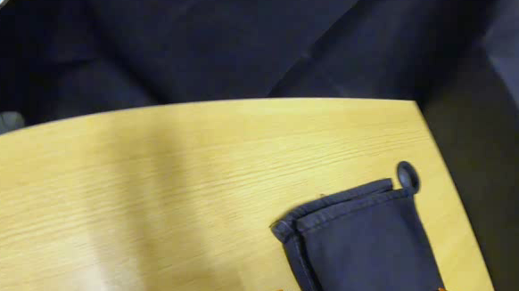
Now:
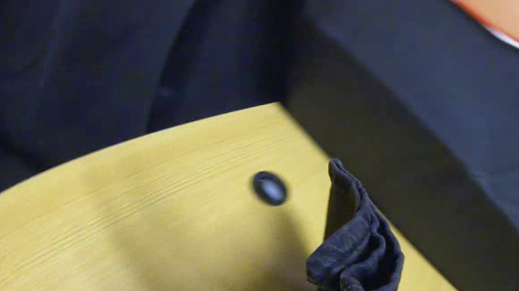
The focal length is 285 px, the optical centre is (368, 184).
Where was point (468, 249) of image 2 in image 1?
out of view
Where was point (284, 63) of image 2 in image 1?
[438, 74]
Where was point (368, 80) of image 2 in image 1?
[514, 118]
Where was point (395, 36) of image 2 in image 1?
out of view
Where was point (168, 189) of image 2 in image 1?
[324, 156]
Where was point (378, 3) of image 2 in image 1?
out of view
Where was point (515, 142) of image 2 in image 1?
out of view
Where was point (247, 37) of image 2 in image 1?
[408, 36]
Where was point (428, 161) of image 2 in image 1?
out of view
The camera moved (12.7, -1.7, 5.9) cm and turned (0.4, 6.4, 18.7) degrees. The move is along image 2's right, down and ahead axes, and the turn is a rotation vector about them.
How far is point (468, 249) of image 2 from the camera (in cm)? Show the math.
In image 1: out of view, so can't triangulate
Depth ~ 40.0 cm
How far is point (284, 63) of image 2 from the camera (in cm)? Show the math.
In image 1: (438, 74)
Lens distortion: too large to triangulate
Depth ~ 38.5 cm
